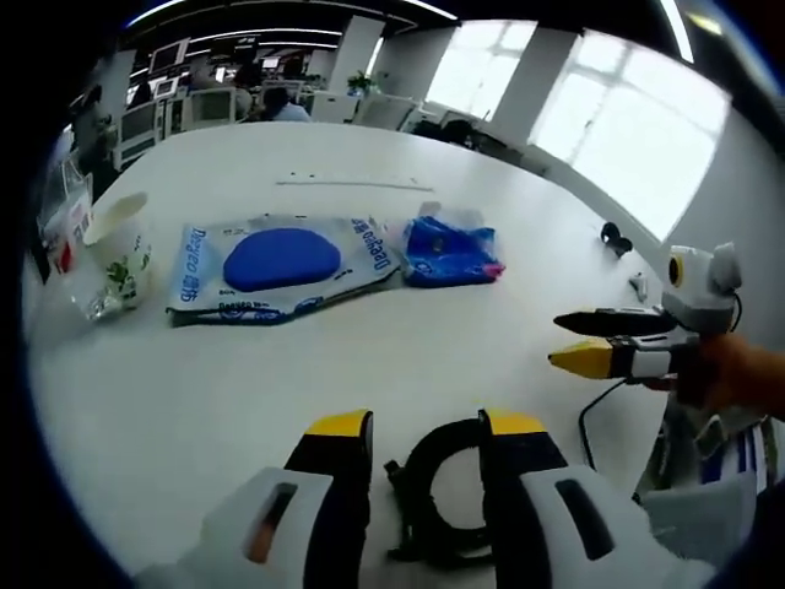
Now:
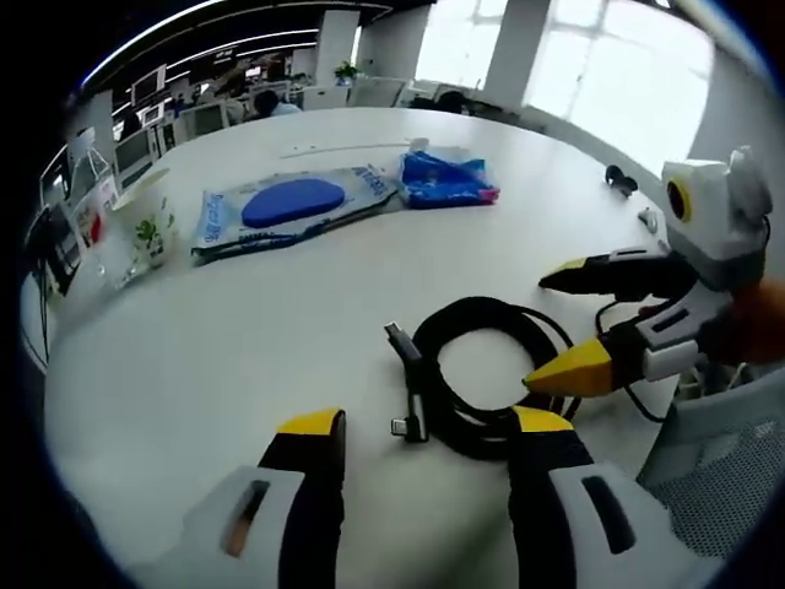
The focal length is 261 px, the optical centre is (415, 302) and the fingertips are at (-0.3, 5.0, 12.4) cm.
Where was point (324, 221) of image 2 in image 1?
[316, 299]
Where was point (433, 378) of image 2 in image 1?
[426, 507]
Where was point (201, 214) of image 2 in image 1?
[179, 256]
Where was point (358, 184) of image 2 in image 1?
[357, 244]
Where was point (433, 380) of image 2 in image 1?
[426, 509]
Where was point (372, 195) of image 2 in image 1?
[372, 268]
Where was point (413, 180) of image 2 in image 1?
[418, 251]
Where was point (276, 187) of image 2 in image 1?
[266, 233]
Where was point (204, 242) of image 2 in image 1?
[180, 300]
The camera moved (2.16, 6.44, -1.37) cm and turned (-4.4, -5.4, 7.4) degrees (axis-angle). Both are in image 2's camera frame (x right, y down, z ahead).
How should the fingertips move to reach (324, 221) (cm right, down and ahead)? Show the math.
Match in image 1: (316, 299)
Lens distortion: too large to triangulate
Depth by eye ≈ 21.6 cm
Right of the camera ≈ -8.2 cm
Down from the camera ≈ -7.3 cm
From the fingertips = (right, down, depth) - fingertips = (-8.2, -7.3, 21.6) - (-0.3, 5.0, 12.4) = (-7.9, -12.3, 9.2) cm
If I closed now, would that point be between the fingertips? no
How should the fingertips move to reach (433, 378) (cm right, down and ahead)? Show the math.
Match in image 1: (426, 507)
Lens distortion: too large to triangulate
Depth by eye ≈ 13.2 cm
Right of the camera ≈ 0.9 cm
Down from the camera ≈ 4.0 cm
From the fingertips = (right, down, depth) - fingertips = (0.9, 4.0, 13.2) - (-0.3, 5.0, 12.4) = (1.2, -1.0, 0.8) cm
If I closed now, would that point be between the fingertips? maybe
